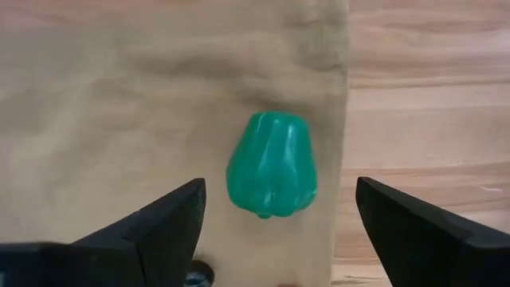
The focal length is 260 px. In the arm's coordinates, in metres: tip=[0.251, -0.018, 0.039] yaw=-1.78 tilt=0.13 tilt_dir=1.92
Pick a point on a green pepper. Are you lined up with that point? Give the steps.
Green pepper: at (272, 166)
Where the gripper would land: (286, 161)
Gap right in the picture ≈ -0.007 m
Gap up in the picture ≈ -0.002 m
Picture right, in the arm's axes = (cos(yaw), sin(yaw)) = (cos(-1.78), sin(-1.78)) = (-0.208, -0.978)
Picture up, in the arm's axes = (-sin(yaw), cos(yaw)) = (0.978, -0.208)
Move = gap right · picture right + gap up · picture up = -0.007 · (-0.208, -0.978) + (-0.002) · (0.978, -0.208) = (0.000, 0.007) m
New position = tip + move = (0.251, -0.018) + (0.000, 0.007) = (0.251, -0.011) m
Length of the move = √(0.000² + 0.007²) = 0.007 m
Lined up (within 0.02 m)? 0.007 < 0.02, so yes
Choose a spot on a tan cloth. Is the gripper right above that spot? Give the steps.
Tan cloth: at (119, 88)
Where the gripper would land: (286, 161)
Gap right in the picture ≈ -0.099 m
Gap up in the picture ≈ 0.030 m
Picture right, in the arm's axes = (cos(yaw), sin(yaw)) = (cos(-1.78), sin(-1.78)) = (-0.208, -0.978)
Picture up, in the arm's axes = (-sin(yaw), cos(yaw)) = (0.978, -0.208)
Move = gap right · picture right + gap up · picture up = -0.099 · (-0.208, -0.978) + 0.030 · (0.978, -0.208) = (0.050, 0.091) m
New position = tip + move = (0.251, -0.018) + (0.050, 0.091) = (0.301, 0.073) m
Length of the move = √(0.050² + 0.091²) = 0.104 m
Lined up (within 0.02 m)? 0.104 ≥ 0.02, so no
